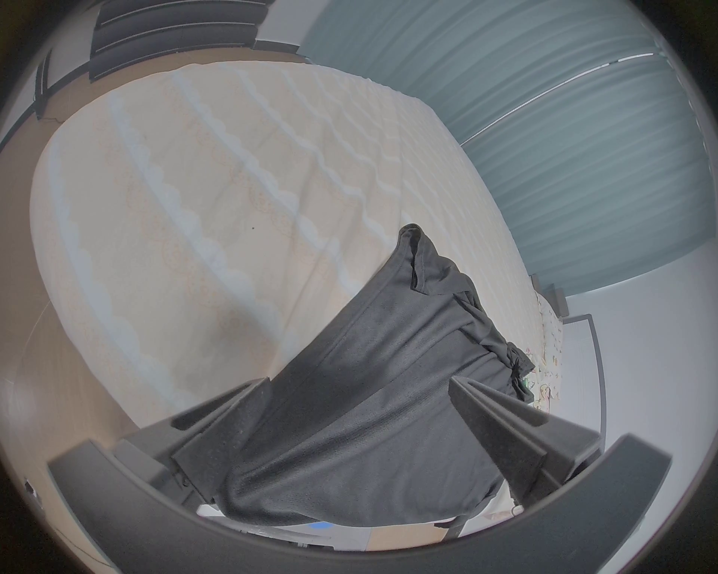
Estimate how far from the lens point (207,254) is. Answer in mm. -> ~107 mm
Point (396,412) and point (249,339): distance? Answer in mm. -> ~138 mm
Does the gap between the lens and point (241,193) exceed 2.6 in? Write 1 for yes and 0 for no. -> 1
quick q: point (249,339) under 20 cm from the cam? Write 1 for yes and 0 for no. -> 1
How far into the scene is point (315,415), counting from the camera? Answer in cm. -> ~10.8 cm
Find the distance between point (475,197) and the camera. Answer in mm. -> ~614 mm
